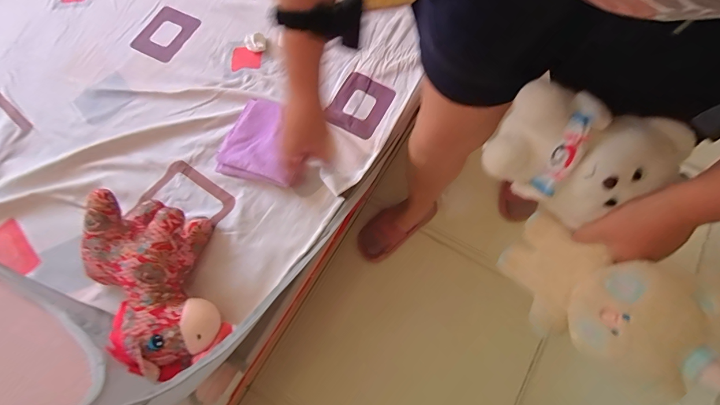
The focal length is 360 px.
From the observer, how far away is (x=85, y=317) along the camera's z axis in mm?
619

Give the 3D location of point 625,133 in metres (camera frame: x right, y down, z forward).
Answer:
(0.293, -0.076, 0.392)

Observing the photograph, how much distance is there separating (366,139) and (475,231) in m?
0.505

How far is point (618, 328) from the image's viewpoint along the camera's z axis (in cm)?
38.2

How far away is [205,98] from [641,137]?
789 mm

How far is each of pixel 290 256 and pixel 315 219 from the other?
0.086 m

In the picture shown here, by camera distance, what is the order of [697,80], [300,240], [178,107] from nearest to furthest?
[697,80], [300,240], [178,107]

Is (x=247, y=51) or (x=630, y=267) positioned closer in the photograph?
(x=630, y=267)

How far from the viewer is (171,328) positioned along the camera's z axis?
1.849 feet

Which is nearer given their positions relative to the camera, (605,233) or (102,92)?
(605,233)

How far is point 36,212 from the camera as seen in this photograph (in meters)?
0.718

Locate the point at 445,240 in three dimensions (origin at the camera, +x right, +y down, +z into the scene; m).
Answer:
(0.267, 0.120, 1.112)

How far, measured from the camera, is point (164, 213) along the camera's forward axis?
1.895 feet

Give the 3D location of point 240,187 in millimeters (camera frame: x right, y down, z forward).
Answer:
(-244, -31, 727)

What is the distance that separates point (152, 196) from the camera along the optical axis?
712mm

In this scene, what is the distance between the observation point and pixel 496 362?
36.90 inches

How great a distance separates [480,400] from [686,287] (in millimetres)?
677

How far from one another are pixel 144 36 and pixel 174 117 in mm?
261

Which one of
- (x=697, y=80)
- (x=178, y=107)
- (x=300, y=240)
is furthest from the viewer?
(x=178, y=107)

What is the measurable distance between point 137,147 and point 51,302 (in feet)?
1.082

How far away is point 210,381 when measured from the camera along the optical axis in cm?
60.8

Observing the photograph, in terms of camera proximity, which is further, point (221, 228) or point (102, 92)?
point (102, 92)

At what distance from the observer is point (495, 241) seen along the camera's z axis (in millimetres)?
1033
